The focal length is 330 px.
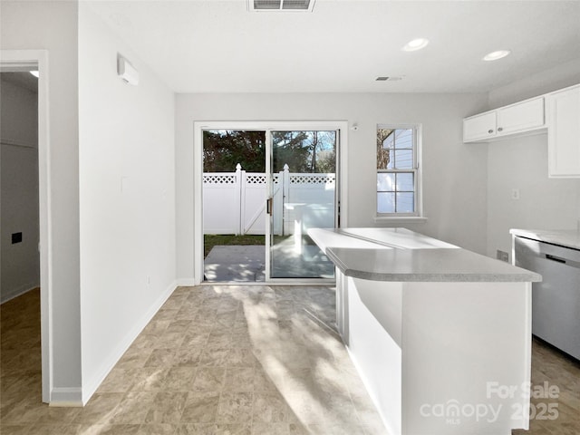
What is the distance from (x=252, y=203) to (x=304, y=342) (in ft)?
19.4

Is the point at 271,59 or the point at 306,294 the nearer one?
the point at 271,59

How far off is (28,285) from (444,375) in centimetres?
473

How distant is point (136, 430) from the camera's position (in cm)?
175

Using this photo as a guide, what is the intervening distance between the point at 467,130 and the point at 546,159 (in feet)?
3.07

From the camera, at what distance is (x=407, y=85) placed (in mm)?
3826

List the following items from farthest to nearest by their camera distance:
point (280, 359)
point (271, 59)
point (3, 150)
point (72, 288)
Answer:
point (3, 150) → point (271, 59) → point (280, 359) → point (72, 288)

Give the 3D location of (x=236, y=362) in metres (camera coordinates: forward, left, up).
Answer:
(2.44, 0.39, -1.08)

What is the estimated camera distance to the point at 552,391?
2.10 m

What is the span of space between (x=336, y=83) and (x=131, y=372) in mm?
3412

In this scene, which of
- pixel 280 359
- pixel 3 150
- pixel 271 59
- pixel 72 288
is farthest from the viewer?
pixel 3 150

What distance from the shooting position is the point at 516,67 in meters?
3.31

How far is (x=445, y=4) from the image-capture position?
2184 millimetres

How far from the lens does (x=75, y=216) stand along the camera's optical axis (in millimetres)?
1949

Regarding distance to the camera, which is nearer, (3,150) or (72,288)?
(72,288)

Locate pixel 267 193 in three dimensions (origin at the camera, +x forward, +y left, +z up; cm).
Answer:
(430, 29, 31)

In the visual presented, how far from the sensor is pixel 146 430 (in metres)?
1.75

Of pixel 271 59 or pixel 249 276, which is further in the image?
pixel 249 276

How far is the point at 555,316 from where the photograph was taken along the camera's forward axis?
2551mm

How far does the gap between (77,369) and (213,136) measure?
25.9 feet

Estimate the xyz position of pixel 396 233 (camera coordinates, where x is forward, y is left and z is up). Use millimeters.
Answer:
(2877, -931, -139)

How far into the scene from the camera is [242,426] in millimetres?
1781

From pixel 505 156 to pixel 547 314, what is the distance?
2053mm
